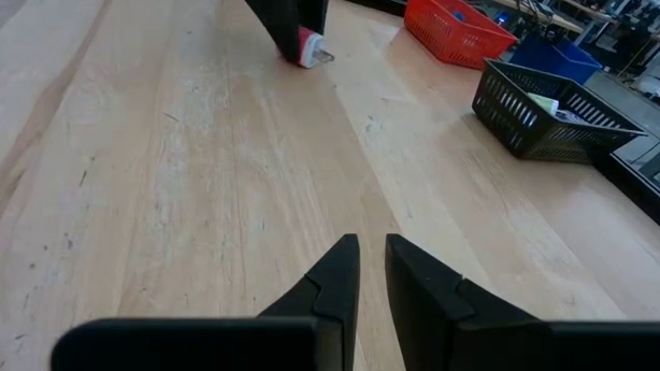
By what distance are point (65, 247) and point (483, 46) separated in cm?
50.6

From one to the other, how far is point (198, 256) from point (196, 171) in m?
0.06

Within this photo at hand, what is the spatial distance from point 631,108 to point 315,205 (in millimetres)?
4723

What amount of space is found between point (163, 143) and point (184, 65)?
0.10 m

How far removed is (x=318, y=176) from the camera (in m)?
0.22

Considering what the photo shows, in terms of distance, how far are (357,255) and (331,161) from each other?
0.15 metres

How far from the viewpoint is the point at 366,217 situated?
0.21 metres

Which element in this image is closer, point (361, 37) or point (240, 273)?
point (240, 273)

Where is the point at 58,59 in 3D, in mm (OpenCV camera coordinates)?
(-172, -80, 224)

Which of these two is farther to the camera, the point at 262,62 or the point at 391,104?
the point at 391,104

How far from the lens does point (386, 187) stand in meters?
0.23

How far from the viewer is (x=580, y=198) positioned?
1.041ft

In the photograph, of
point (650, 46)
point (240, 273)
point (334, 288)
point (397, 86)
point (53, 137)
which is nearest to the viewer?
point (334, 288)

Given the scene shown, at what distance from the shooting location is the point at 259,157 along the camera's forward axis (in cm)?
21.7

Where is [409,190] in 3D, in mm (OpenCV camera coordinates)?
(55, 4, 241)

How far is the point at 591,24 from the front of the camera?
4420 mm

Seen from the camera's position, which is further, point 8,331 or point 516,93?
point 516,93

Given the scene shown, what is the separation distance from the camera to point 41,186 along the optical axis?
15.6 centimetres

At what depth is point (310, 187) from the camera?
0.693 feet

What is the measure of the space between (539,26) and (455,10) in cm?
246.6

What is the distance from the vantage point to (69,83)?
0.21 metres

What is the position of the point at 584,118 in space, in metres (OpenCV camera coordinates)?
(0.292, -0.077, 0.392)

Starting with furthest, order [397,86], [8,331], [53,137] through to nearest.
[397,86] → [53,137] → [8,331]
